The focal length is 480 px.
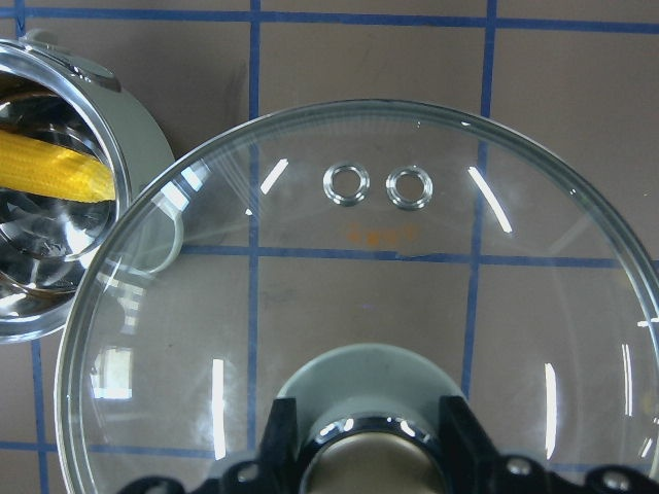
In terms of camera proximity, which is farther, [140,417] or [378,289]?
[378,289]

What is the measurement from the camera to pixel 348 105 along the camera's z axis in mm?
190

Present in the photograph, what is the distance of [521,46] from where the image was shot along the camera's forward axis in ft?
1.55

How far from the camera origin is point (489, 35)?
0.47 metres

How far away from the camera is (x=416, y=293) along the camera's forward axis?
1.662ft

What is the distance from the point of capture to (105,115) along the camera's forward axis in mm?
365

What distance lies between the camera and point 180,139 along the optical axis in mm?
494

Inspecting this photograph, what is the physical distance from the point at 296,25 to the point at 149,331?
365 millimetres

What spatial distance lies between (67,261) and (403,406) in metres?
0.43

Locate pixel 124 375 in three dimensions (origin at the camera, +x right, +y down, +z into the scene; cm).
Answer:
(-9.5, 5.9, 21.4)

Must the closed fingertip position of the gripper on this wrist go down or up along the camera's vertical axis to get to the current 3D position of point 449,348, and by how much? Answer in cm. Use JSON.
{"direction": "down", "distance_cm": 5.3}

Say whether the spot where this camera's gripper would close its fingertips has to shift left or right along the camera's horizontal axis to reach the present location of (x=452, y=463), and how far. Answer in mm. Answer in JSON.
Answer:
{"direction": "right", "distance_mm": 23}

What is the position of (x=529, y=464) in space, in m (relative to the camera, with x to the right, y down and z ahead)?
(0.045, 0.051, 0.110)

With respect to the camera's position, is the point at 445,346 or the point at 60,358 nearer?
the point at 60,358

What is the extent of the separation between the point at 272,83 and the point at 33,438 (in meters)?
0.49

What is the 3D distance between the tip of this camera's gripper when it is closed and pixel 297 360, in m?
0.30

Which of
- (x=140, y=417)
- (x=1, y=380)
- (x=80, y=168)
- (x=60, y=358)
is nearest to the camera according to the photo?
(x=60, y=358)

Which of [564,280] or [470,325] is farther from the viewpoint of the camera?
[470,325]

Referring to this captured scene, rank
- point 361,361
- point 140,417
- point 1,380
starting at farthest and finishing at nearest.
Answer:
point 1,380 → point 140,417 → point 361,361

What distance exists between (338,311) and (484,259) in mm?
161

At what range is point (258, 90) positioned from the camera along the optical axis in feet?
1.59

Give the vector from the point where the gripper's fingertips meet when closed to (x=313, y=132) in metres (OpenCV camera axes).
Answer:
(-0.020, -0.107, 0.040)

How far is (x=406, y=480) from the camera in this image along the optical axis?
12.3 centimetres

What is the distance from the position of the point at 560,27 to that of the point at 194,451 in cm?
49.0

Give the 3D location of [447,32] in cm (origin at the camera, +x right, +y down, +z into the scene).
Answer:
(11.1, -21.0, 47.2)

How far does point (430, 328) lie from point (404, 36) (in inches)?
11.91

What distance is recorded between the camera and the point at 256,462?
113mm
